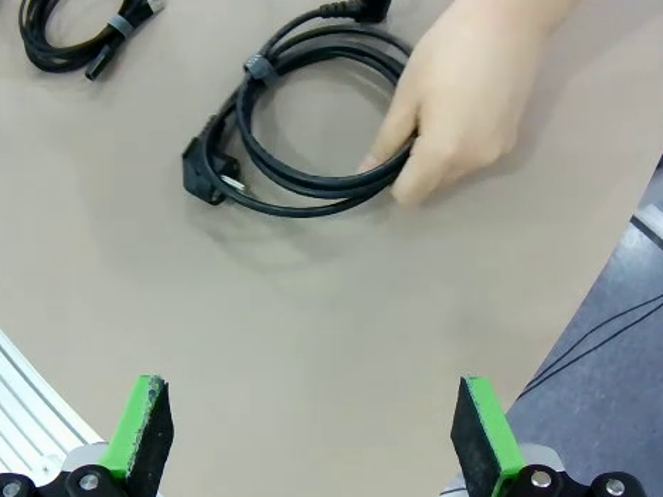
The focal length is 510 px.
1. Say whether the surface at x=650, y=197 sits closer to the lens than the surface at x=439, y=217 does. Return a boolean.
false
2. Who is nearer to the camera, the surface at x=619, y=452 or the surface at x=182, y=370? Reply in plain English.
The surface at x=182, y=370, it seems.
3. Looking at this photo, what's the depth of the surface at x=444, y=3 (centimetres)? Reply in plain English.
That's 36.6 centimeters.
